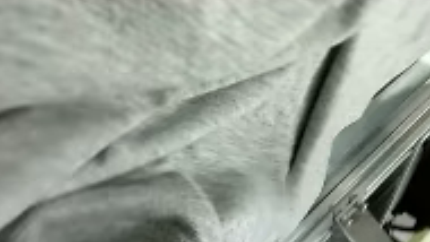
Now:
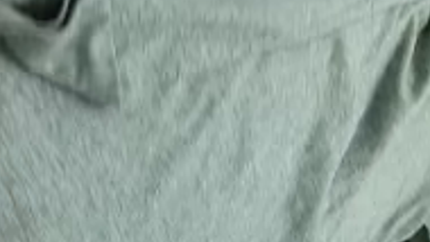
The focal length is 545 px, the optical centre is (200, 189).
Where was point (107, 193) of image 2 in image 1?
out of view
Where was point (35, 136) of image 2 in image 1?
out of view
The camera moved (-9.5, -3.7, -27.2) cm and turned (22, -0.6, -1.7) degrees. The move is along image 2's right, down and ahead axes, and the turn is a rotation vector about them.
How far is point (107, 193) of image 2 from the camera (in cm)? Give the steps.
Same point in image 1: out of view, so can't triangulate
Estimated depth ≈ 26.9 cm
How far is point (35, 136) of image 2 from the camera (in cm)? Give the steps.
Same point in image 1: out of view, so can't triangulate
Estimated depth ≈ 23.0 cm
